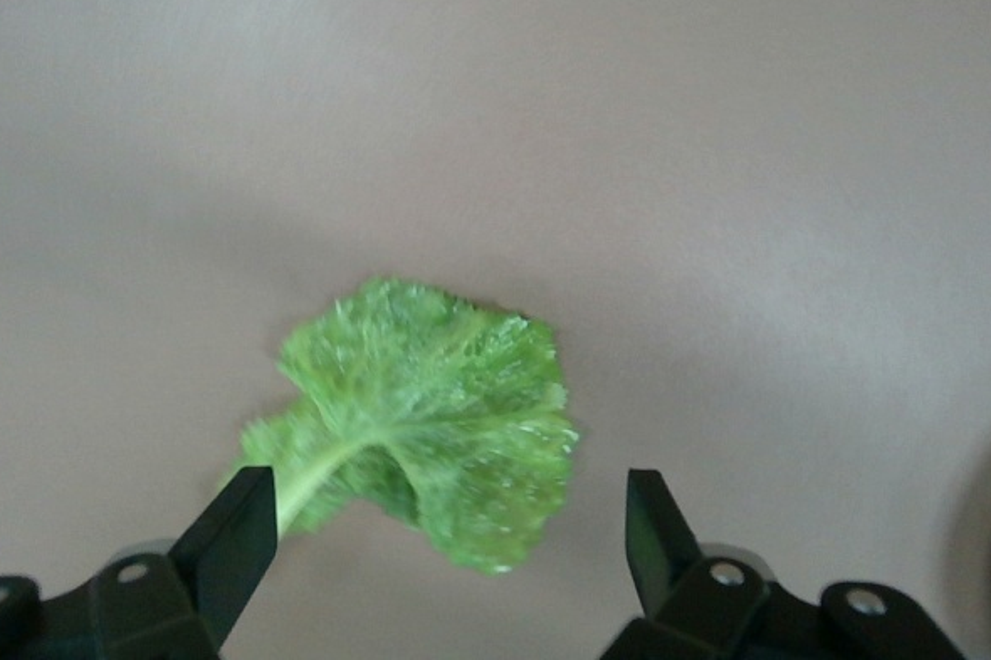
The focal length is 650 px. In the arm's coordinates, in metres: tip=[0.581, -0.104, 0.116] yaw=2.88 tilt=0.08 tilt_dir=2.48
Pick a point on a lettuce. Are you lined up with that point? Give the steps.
Lettuce: at (427, 427)
Spot straight below the gripper: (446, 381)
Gap right in the image ≈ -0.008 m
Gap up in the image ≈ -0.019 m
Image right, in the arm's axes = (cos(yaw), sin(yaw)) = (cos(2.88), sin(2.88)) = (-0.966, 0.259)
Image up, in the arm's axes = (-sin(yaw), cos(yaw)) = (-0.259, -0.966)
Move = gap right × image right + gap up × image up = -0.008 × (-0.966, 0.259) + (-0.019) × (-0.259, -0.966) = (0.013, 0.016) m
New position = tip + move = (0.581, -0.104) + (0.013, 0.016) = (0.594, -0.088) m
Distance to move = √(0.013² + 0.016²) = 0.021 m
Lined up (within 0.02 m)? 0.021 ≥ 0.02, so no
